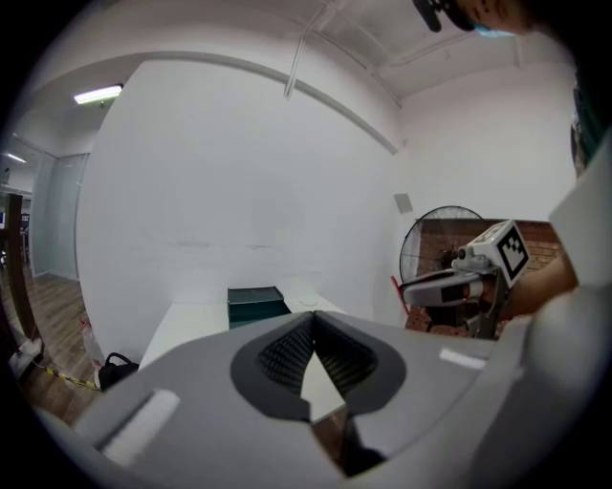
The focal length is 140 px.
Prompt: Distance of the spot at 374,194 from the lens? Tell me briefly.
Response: The spot at 374,194 sits 109.7 cm from the camera.

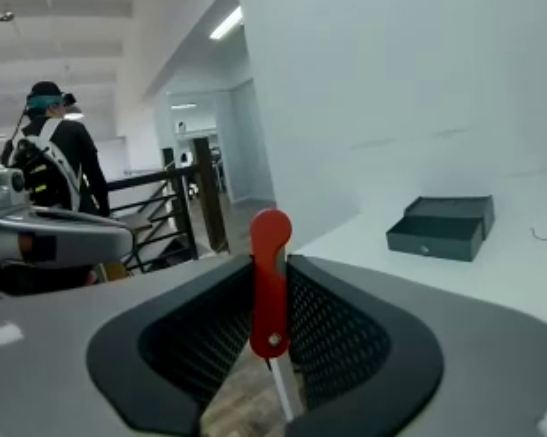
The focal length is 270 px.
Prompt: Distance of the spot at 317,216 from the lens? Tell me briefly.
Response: The spot at 317,216 sits 131.0 cm from the camera.

